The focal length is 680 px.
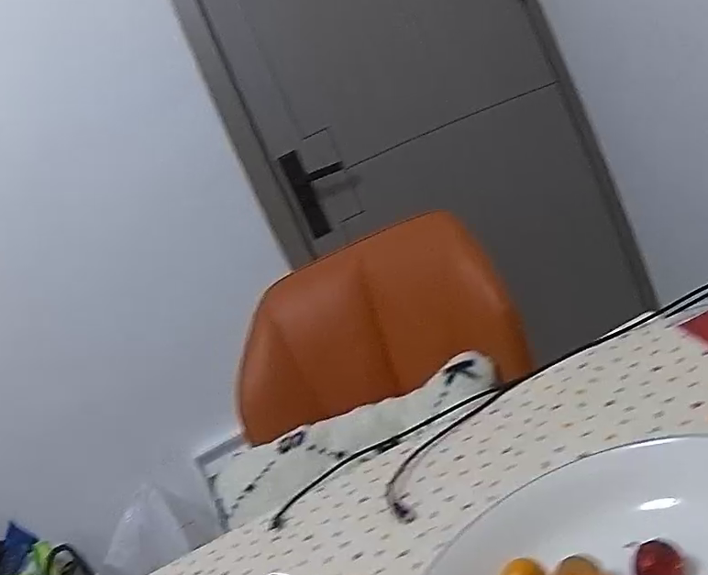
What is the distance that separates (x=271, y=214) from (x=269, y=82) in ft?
1.136

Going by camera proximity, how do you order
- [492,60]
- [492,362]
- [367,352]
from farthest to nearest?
1. [492,60]
2. [367,352]
3. [492,362]

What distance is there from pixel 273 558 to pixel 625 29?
1.295 metres

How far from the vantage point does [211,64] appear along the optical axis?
1738mm

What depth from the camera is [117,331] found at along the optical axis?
5.999 ft

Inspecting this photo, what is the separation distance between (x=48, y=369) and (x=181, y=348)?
41.6cm

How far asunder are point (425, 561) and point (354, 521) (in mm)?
119

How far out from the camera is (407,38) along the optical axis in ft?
5.723

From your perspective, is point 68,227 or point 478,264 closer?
point 478,264

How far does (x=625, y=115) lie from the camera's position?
1535 mm

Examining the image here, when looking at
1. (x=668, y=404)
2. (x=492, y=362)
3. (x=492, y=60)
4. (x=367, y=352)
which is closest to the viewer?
(x=668, y=404)

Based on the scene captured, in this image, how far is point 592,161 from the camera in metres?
1.787

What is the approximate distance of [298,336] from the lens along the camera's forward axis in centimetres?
107.6

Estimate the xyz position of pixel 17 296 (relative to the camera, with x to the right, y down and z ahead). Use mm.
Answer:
(-972, -17, 1809)

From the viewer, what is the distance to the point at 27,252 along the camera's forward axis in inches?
70.72

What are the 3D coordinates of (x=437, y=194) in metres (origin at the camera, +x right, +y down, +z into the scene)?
(0.213, -0.245, 1.794)

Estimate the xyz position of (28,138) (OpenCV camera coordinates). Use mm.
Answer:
(-930, -449, 1760)

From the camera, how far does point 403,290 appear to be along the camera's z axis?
3.322ft

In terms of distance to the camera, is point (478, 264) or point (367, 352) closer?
point (478, 264)

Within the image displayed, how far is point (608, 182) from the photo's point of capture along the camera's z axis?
178.1 cm

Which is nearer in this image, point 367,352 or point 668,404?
point 668,404

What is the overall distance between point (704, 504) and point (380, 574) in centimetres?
22.2

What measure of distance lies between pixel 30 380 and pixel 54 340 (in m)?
0.143
